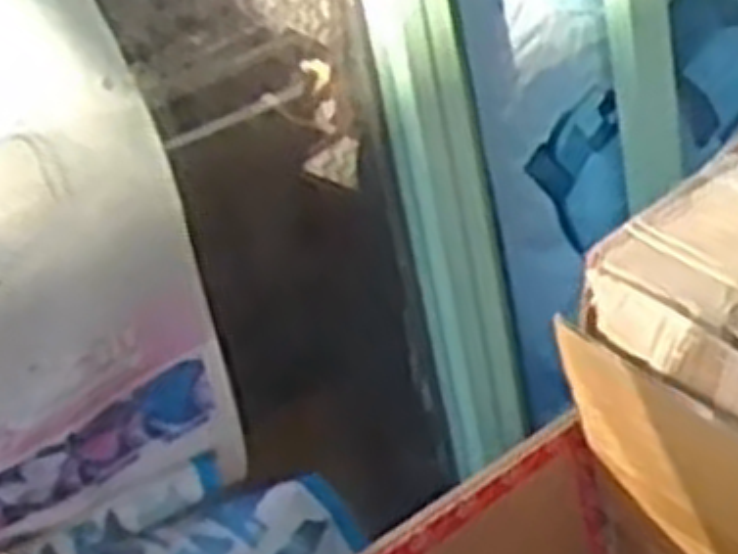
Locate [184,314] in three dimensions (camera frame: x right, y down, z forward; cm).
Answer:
(-16.4, 3.2, 140.6)

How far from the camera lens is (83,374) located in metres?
1.379

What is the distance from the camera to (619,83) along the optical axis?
1565 millimetres

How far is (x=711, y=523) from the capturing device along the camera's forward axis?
1099 mm

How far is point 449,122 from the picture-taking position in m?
1.516

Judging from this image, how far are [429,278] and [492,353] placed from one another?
0.127 metres

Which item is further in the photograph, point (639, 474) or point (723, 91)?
point (723, 91)

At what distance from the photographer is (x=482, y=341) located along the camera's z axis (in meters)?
1.610

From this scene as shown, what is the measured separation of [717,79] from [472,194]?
31.5cm

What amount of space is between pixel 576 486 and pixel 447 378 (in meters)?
0.369

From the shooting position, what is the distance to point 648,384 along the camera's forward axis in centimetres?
105.7

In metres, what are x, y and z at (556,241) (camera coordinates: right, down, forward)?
(0.200, -0.037, 1.627)

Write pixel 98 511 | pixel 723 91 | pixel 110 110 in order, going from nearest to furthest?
pixel 110 110, pixel 98 511, pixel 723 91

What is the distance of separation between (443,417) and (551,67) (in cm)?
37.1

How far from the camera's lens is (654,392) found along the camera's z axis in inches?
41.76

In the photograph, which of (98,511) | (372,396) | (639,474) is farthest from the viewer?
(372,396)

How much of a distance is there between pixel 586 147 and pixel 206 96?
41.7cm

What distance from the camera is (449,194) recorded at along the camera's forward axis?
1.551 metres

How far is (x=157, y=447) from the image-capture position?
1481mm

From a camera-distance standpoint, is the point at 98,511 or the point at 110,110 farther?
the point at 98,511

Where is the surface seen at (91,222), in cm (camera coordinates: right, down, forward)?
(-23.2, -4.7, 131.8)

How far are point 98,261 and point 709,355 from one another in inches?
22.15

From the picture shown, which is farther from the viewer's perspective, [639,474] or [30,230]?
[30,230]
